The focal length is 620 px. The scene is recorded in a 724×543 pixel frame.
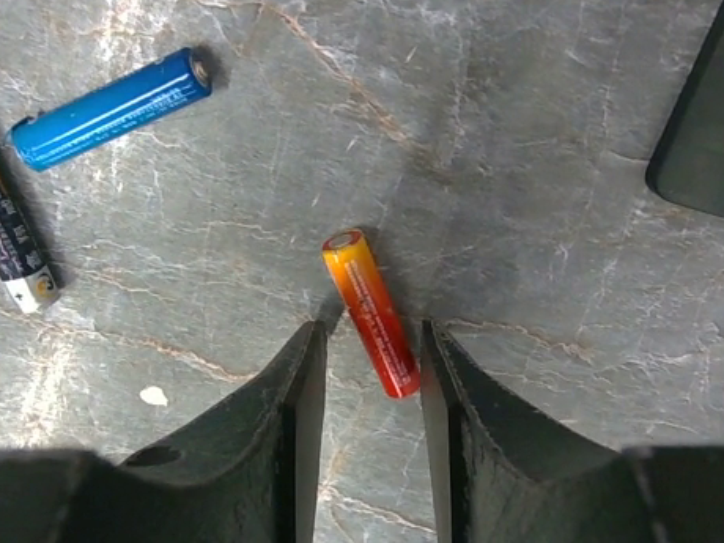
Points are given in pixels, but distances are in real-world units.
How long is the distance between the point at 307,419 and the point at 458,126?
2.70 inches

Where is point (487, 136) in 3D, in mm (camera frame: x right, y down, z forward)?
(27, -29, 132)

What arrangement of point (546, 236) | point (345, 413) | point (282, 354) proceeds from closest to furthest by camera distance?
1. point (282, 354)
2. point (546, 236)
3. point (345, 413)

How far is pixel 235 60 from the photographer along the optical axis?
0.127 meters

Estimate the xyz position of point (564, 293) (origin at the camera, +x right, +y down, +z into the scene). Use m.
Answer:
(0.049, 0.005, 0.148)

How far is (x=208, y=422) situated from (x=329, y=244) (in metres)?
0.059

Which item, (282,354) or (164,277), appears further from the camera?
(164,277)

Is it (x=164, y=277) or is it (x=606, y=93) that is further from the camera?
(x=164, y=277)

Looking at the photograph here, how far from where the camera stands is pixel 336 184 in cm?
13.8

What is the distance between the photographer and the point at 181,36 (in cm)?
12.5

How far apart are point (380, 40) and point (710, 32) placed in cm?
6.7

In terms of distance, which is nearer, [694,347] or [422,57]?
[422,57]

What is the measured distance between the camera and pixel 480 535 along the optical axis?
2.48 inches

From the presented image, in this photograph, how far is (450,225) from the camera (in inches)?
5.56

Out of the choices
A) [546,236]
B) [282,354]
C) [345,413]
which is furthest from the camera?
[345,413]

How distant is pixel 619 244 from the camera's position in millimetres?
142

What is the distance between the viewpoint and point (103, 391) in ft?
0.547

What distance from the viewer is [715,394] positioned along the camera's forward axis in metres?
0.160

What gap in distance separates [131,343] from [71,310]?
0.055 ft

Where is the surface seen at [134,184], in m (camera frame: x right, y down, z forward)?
(-0.051, -0.020, 0.140)

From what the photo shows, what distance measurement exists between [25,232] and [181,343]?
45 millimetres

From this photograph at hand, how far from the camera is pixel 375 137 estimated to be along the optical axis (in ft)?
0.436

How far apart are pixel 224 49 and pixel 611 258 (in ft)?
0.323
